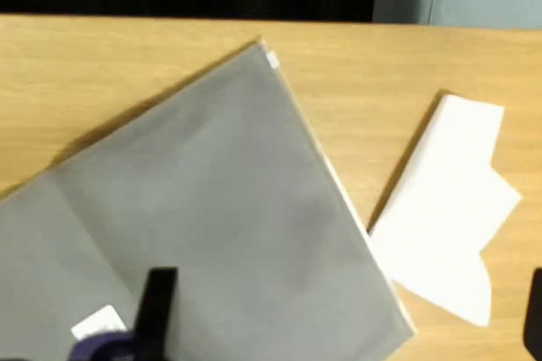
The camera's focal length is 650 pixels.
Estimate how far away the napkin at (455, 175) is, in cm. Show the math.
Actual size: about 15.5 cm
Endpoints: (424, 298), (474, 102)
Size in the image = sqrt((474 - 424)^2 + (298 - 102)^2) = 202 px
Distance = focal length * actual size / size in the image = 650 * 15.5 / 202 = 49.9 cm
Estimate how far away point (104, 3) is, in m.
1.099
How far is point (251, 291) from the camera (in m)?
0.472
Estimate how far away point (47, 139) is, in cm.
42.2
